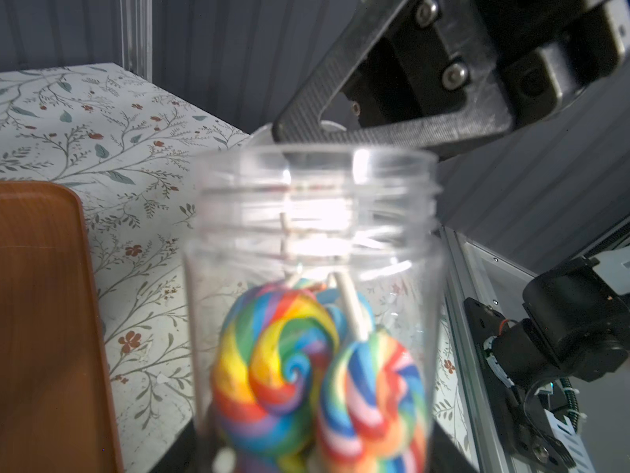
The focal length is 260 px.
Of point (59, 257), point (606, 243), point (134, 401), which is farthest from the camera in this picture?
point (606, 243)

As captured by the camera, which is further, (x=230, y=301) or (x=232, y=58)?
(x=232, y=58)

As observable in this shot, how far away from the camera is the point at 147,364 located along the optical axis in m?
0.198

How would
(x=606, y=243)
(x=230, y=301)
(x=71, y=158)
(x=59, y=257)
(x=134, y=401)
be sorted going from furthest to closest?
(x=606, y=243)
(x=71, y=158)
(x=59, y=257)
(x=134, y=401)
(x=230, y=301)

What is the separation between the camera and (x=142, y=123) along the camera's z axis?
0.410 metres

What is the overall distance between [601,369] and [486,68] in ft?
1.079

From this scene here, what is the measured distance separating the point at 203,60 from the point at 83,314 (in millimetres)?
510

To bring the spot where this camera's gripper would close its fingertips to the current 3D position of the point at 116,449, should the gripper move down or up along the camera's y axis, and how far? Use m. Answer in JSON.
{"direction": "down", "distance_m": 0.067}

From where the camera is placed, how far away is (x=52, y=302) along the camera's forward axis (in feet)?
0.647

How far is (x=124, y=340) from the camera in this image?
203 millimetres

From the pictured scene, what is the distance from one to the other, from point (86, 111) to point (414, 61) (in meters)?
0.479

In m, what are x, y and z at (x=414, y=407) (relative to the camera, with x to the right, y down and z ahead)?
(0.021, 0.034, 0.057)

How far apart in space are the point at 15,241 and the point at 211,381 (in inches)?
10.87

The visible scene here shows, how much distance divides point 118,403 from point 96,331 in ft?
0.167

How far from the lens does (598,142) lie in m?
0.455

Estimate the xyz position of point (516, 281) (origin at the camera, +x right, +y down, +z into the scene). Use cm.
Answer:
(40.0, 8.4, 53.7)

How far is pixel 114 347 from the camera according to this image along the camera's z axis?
0.197 meters

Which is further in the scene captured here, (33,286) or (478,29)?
(33,286)

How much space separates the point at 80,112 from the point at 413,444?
0.515 m

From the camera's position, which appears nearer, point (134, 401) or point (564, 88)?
point (564, 88)

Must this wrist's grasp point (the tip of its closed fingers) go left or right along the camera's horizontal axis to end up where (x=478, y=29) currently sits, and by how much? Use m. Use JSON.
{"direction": "right", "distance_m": 0.049}

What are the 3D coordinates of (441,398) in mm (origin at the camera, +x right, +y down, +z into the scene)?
(133, 159, 281)

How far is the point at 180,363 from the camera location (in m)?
0.208

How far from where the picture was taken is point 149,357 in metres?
0.201

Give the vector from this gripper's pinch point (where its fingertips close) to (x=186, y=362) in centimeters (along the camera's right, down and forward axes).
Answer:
(-10.1, 4.4, 11.4)

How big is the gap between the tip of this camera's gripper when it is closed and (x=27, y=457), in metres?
0.177

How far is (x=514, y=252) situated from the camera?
23.27 inches
